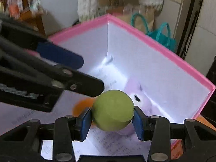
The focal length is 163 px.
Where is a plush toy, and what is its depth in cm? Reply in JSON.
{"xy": [142, 97], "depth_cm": 23.6}
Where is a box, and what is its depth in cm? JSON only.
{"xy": [190, 69], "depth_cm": 18.1}
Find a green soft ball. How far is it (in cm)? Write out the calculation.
Location: (114, 110)
Opposite edges: (112, 89), (112, 131)
Span in pixels = 131 - 89 = 42 px
True span ≈ 3.6 cm
Depth = focal length · true span / span in pixels = 163 · 3.6 / 42 = 14.0 cm
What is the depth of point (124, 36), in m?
0.256
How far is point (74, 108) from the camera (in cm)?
25.9
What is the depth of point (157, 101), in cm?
25.4
